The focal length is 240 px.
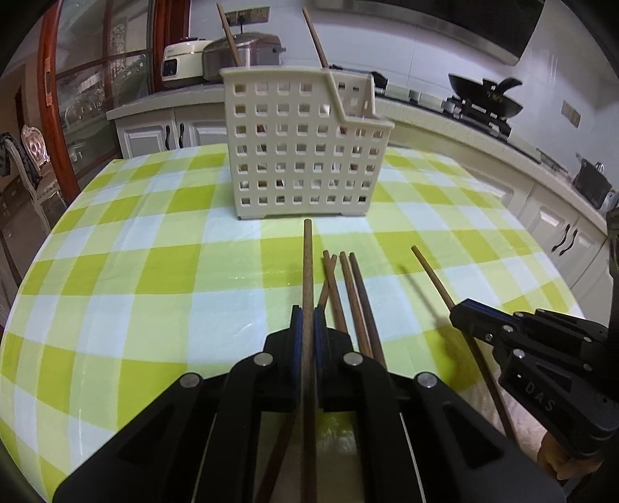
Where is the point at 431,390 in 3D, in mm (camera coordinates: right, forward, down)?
(39, 60, 43)

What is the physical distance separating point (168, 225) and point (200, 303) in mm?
116

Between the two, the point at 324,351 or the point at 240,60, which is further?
the point at 240,60

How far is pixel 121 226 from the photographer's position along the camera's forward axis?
21.9 centimetres

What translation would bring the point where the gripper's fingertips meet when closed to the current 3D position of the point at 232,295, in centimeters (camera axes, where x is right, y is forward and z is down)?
(-5.8, 4.3, -0.4)

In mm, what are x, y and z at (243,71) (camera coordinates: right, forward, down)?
(-48, 133, -135)

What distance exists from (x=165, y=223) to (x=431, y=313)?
278 mm

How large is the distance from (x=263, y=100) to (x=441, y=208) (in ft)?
0.88

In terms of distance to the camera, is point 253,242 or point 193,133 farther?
point 193,133

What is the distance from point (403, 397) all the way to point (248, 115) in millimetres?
201

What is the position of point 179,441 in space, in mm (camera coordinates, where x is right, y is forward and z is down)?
(-34, 42, 49)

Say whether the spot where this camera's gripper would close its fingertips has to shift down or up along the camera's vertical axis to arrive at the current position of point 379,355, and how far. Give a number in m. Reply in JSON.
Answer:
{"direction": "down", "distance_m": 0.033}

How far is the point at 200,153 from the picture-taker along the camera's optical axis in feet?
1.20

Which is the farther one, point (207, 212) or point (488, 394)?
point (207, 212)

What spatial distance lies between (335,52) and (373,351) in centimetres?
115.7

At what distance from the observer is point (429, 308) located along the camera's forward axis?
0.18 meters

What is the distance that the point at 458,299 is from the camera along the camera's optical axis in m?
0.19

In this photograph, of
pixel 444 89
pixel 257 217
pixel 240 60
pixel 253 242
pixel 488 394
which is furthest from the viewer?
pixel 444 89

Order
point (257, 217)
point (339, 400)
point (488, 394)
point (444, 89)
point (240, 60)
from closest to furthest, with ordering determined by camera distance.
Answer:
1. point (339, 400)
2. point (488, 394)
3. point (257, 217)
4. point (240, 60)
5. point (444, 89)

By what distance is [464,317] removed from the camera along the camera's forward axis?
0.440 ft

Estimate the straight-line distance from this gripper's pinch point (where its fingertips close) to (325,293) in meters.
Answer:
0.05

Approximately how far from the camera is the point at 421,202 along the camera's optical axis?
30.0cm

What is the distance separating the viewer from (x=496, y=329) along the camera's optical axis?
108 millimetres

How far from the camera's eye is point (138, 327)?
0.464ft

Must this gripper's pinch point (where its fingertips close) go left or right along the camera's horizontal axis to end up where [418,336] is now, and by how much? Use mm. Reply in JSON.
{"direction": "right", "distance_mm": 83}

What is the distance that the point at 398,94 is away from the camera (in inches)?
24.30

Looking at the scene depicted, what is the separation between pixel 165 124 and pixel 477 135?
3.012ft
